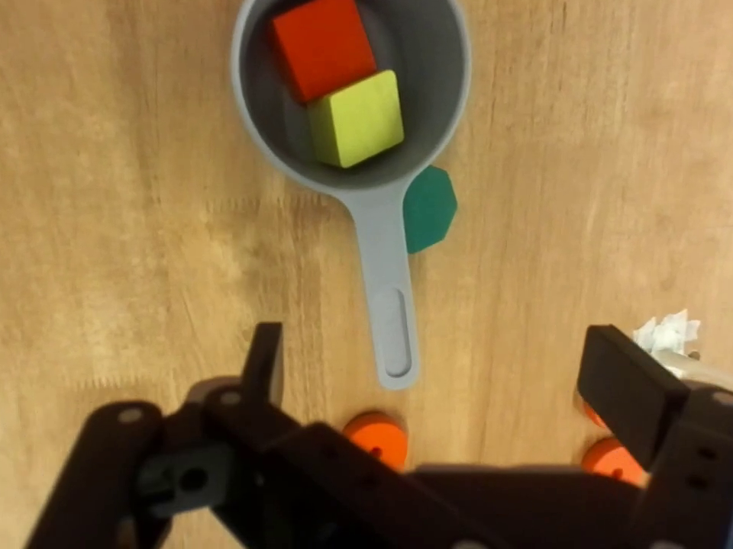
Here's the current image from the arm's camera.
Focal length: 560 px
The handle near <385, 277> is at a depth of 22 centimetres.
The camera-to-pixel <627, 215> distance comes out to 31 centimetres.
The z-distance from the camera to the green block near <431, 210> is 23 centimetres.
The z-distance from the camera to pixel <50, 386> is 25 centimetres.
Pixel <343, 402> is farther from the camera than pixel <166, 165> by 5 centimetres.
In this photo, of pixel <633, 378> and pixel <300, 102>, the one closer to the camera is pixel <633, 378>.
